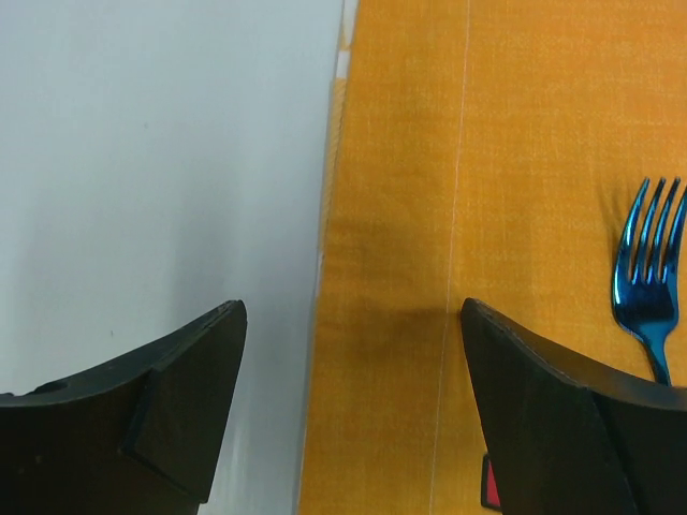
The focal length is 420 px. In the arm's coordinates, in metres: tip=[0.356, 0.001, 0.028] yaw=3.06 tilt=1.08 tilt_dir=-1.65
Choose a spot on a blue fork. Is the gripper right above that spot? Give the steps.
Blue fork: pixel (645, 273)
Going straight down, the gripper lands at: (351, 313)
Gap right in the picture ≈ 0.110 m
Gap up in the picture ≈ 0.015 m
Picture right, in the arm's axes = (cos(yaw), sin(yaw)) = (cos(3.06), sin(3.06)) = (-0.997, 0.082)
Picture up, in the arm's axes = (-sin(yaw), cos(yaw)) = (-0.082, -0.997)
Move = gap right × picture right + gap up × picture up = 0.110 × (-0.997, 0.082) + 0.015 × (-0.082, -0.997) = (-0.111, -0.006) m
Target = tip + move = (0.356, 0.001) + (-0.111, -0.006) = (0.245, -0.005) m
Length of the move = √((-0.111)² + (-0.006)²) = 0.111 m
Lined up (within 0.02 m)? 0.111 ≥ 0.02, so no
